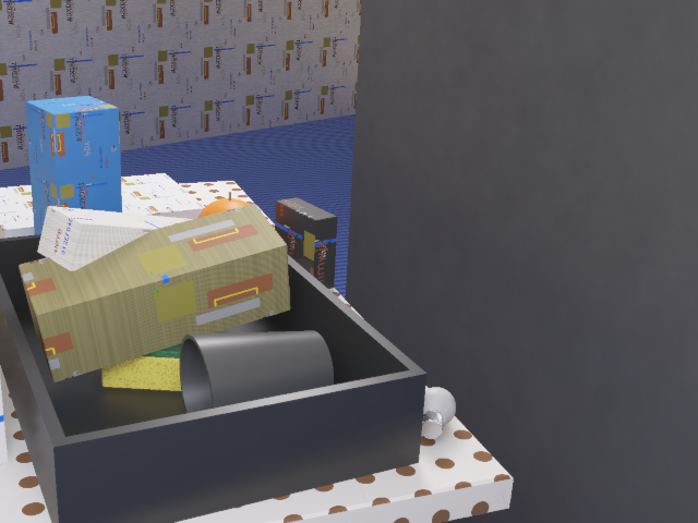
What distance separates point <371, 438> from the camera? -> The depth is 672mm.
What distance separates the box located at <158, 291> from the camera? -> The depth is 728mm.
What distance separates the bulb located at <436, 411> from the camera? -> The depth is 727mm.
